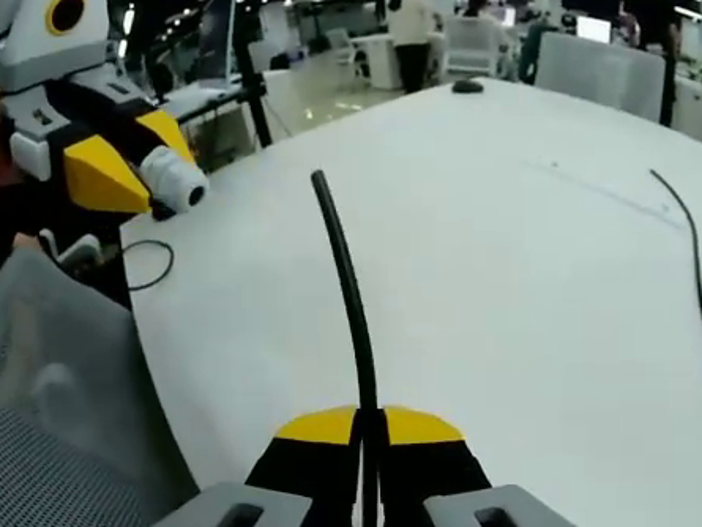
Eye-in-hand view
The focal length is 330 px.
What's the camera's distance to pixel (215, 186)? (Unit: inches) 22.6 in.
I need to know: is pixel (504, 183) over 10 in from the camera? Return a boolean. True
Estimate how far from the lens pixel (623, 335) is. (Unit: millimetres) 215 mm.
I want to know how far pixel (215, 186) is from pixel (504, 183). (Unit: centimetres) 49.4 cm.
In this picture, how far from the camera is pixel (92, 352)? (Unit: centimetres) 25.2 cm.
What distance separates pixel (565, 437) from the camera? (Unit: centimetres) 17.2 cm.
